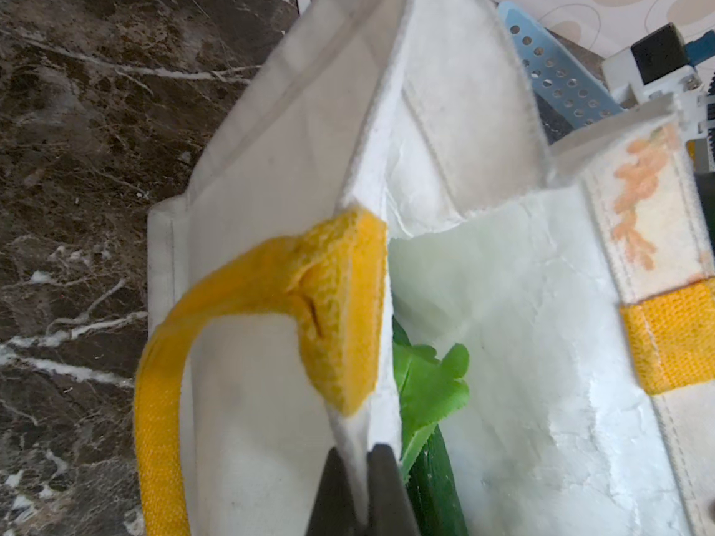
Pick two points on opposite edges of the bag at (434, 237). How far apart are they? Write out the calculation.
True span ~ 28.6 cm
Edges: (148, 238), (706, 237)
Span in the image = sqrt((706 - 148)**2 + (238 - 237)**2) = 558 px
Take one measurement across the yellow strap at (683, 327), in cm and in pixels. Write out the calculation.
True span ~ 4.1 cm
Edges: (673, 290), (698, 383)
Span in the image = sqrt((698 - 673)**2 + (383 - 290)**2) = 96 px
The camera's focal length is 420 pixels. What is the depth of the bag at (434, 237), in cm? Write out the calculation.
Depth = focal length * true span / span in the image = 420 * 28.6 / 558 = 21.5 cm
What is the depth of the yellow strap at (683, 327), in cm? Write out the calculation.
Depth = focal length * true span / span in the image = 420 * 4.1 / 96 = 17.9 cm
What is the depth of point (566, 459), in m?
0.220
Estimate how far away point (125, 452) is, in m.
0.229
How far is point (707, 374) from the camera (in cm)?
18.2
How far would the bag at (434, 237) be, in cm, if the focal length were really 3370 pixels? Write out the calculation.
Depth = focal length * true span / span in the image = 3370 * 28.6 / 558 = 172.7 cm
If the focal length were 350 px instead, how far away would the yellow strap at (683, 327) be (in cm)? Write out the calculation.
Depth = focal length * true span / span in the image = 350 * 4.1 / 96 = 14.9 cm
